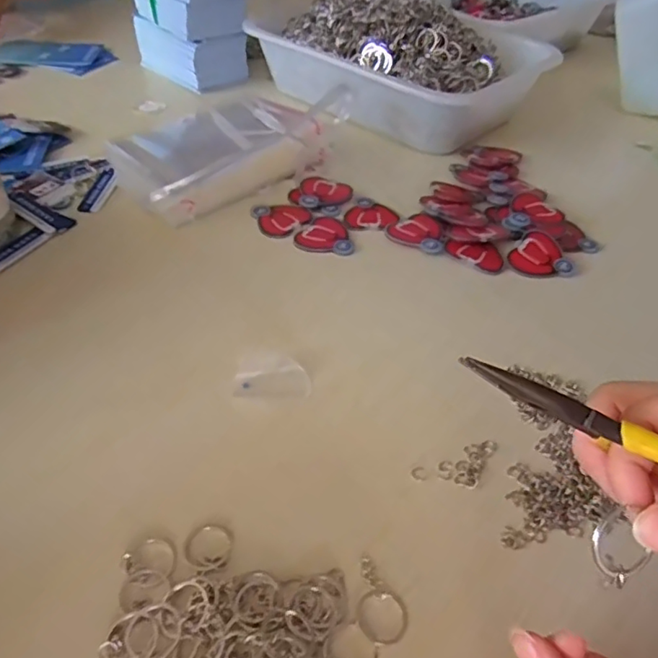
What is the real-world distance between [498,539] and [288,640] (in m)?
0.12

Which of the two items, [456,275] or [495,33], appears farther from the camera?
[495,33]

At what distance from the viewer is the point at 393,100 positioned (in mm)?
578

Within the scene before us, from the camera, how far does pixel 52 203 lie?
506 millimetres

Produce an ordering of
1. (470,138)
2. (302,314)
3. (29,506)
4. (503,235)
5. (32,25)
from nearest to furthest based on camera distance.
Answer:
(29,506) → (302,314) → (503,235) → (470,138) → (32,25)

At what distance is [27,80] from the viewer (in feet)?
2.31

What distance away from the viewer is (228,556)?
285mm

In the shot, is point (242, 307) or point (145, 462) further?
point (242, 307)

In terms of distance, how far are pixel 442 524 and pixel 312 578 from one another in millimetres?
77

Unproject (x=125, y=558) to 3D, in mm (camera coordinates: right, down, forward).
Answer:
(-101, 114, 278)

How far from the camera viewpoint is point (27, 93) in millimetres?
686

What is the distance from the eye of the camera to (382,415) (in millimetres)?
355

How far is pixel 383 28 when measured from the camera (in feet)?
1.98

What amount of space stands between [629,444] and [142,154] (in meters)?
0.43

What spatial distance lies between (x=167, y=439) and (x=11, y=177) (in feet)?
1.18

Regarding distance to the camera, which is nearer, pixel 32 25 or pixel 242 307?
pixel 242 307

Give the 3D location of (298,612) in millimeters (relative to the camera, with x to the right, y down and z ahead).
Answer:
(-14, 133, 263)

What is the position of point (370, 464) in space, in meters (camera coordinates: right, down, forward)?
(0.024, 0.080, 0.330)

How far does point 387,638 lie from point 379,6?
23.94 inches

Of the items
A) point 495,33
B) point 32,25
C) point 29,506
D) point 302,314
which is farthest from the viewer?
point 32,25

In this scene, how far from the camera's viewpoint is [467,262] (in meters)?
0.46

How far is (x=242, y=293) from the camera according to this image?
0.43 metres

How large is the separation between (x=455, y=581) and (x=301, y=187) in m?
0.38
